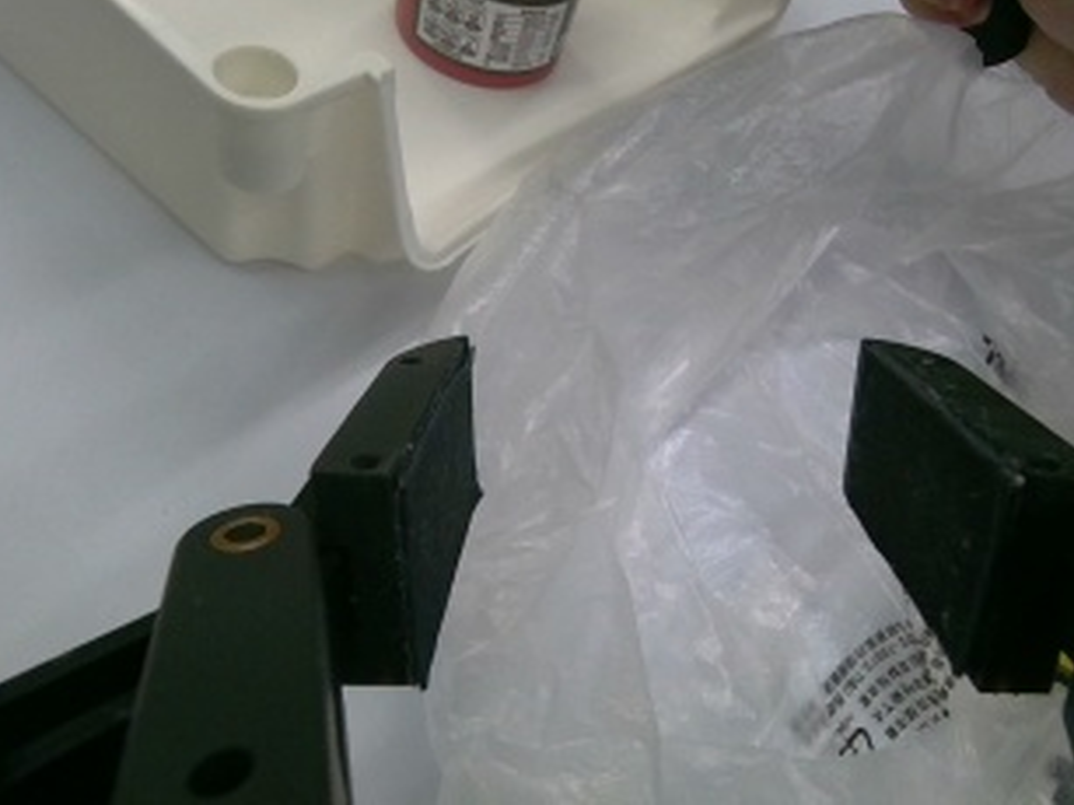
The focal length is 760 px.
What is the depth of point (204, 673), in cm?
5.5
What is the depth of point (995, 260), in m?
0.284
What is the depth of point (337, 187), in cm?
18.3
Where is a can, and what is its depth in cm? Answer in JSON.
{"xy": [481, 12], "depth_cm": 25.0}
